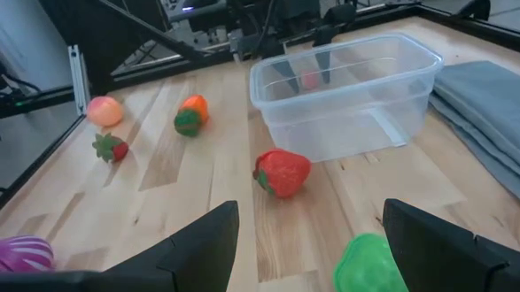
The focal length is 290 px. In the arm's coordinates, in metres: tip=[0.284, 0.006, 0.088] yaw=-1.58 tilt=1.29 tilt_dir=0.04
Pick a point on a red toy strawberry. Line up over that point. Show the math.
Red toy strawberry: at (280, 173)
Spot straight below the gripper: below the image
Error right in the image ≈ -0.027 m
Error up in the image ≈ 0.119 m
Image right, in the arm's axes = (cos(yaw), sin(yaw)) = (cos(-1.58), sin(-1.58)) = (-0.009, -1.000)
Image up, in the arm's axes = (-sin(yaw), cos(yaw)) = (1.000, -0.009)
Move = error right · image right + error up · image up = -0.027 · (-0.009, -1.000) + 0.119 · (1.000, -0.009) = (0.119, 0.026) m
Goal = tip + move = (0.284, 0.006) + (0.119, 0.026) = (0.403, 0.032) m
Length of the move = √(0.119² + 0.026²) = 0.122 m
Lined up already (within 0.02 m)? 0.122 ≥ 0.02, so no
